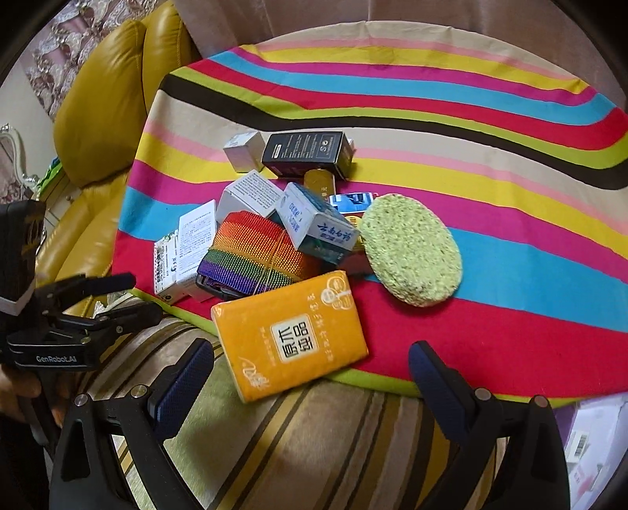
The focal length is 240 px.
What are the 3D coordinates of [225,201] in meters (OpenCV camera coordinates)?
(-0.065, -0.053, 0.172)

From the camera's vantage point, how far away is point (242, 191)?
170mm

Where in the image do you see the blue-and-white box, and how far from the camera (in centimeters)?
(316, 225), 12.0 centimeters

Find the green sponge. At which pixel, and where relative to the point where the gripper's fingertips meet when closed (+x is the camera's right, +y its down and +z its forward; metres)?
[410, 249], offset (0.057, -0.049, 0.002)

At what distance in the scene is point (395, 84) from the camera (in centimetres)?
33.7

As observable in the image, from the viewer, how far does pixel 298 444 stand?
3.73 inches

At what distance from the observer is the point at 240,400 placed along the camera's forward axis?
11.6 cm

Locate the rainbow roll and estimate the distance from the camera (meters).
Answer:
[251,251], 0.145 meters

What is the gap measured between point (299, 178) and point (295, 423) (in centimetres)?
22.1

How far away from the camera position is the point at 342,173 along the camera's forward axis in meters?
0.21

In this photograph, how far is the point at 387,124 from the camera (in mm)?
278

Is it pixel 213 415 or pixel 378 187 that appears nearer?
pixel 213 415

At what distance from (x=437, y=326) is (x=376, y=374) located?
0.05 m

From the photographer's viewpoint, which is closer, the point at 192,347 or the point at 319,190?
the point at 192,347

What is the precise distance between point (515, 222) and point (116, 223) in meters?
0.52

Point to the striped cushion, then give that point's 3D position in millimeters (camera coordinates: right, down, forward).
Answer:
(314,443), at (2, 83, 95)

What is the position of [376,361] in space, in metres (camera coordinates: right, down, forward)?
(0.040, 0.055, 0.136)

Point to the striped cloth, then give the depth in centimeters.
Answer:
(491,164), 20.0 centimeters

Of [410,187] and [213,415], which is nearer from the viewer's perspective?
[213,415]

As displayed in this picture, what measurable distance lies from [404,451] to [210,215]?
219 mm

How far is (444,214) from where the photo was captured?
181 mm

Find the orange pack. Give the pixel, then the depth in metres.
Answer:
(290, 333), 0.115 metres

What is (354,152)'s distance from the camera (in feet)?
0.83
